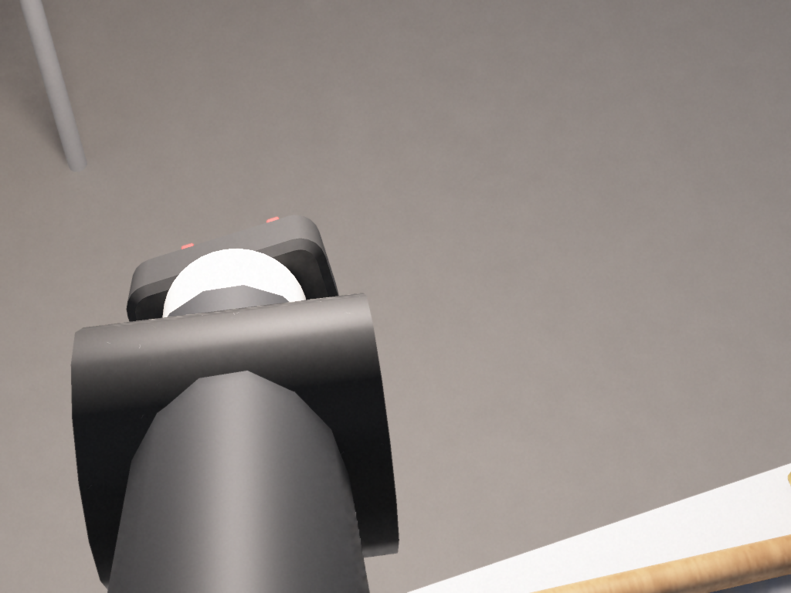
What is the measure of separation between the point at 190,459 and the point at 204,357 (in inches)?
2.93

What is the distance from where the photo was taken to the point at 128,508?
42.7 centimetres

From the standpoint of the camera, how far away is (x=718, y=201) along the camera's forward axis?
216.7 cm

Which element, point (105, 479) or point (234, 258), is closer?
point (105, 479)

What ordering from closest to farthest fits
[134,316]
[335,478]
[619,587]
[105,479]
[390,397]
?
[335,478], [105,479], [134,316], [619,587], [390,397]

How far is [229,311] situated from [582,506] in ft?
4.66

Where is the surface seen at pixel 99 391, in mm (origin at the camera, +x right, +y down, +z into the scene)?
(-97, 31, 479)

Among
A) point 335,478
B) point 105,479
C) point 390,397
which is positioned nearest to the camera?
point 335,478

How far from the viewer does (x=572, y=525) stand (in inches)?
73.44

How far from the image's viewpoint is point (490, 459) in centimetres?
192.1

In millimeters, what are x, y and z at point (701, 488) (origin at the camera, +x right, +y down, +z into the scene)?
(395, 247, 1893)

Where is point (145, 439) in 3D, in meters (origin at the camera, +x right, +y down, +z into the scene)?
(-0.080, 0.046, 0.468)

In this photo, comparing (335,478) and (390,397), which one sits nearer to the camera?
(335,478)

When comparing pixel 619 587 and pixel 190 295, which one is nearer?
pixel 190 295

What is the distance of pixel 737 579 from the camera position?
0.95 m

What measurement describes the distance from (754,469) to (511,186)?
22.12 inches

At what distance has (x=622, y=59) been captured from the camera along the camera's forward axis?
2336mm

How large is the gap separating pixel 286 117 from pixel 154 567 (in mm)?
1944

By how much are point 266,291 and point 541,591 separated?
17.19 inches

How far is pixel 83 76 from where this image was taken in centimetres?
232.9

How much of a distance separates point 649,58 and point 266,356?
6.383 ft

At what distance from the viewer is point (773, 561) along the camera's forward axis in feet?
3.12

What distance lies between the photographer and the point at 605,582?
3.092 ft
